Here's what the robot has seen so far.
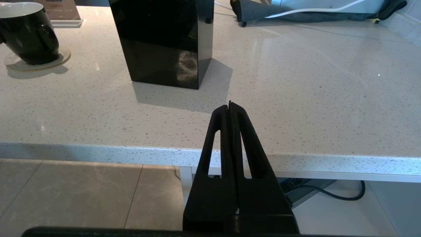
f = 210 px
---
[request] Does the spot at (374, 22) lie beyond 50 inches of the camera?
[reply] no
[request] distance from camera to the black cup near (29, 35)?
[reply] 15.3 inches
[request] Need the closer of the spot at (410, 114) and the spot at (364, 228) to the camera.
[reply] the spot at (410, 114)
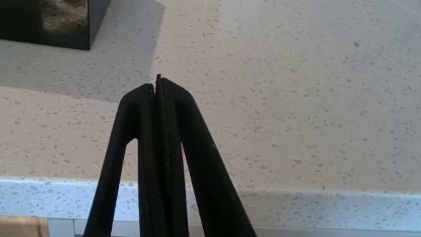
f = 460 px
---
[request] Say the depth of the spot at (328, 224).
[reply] 13.2 inches
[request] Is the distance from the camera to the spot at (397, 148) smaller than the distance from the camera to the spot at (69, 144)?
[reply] no
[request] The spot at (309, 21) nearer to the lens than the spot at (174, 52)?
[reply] no
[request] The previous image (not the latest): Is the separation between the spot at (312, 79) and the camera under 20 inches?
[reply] yes
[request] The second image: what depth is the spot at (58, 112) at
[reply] 12.3 inches
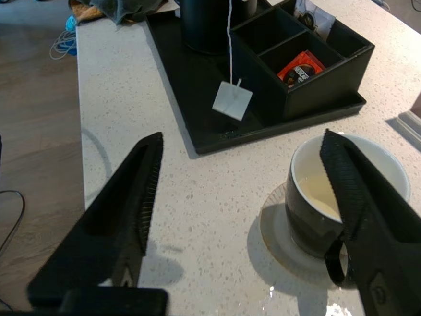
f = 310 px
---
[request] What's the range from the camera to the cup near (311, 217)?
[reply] 9.4 inches
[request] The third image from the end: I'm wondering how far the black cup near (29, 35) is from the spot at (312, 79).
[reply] 21.3 inches
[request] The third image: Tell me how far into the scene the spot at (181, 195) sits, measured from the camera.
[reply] 14.0 inches
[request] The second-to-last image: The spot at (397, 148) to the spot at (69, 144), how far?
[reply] 8.9 inches
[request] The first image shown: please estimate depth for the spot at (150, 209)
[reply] 41.5 inches
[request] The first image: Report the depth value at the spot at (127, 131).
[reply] 12.0 inches
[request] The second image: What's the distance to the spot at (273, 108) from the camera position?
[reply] 14.0 inches
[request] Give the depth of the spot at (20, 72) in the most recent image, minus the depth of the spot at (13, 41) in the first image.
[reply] 67.3 inches
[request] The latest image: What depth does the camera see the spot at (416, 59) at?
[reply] 19.5 inches
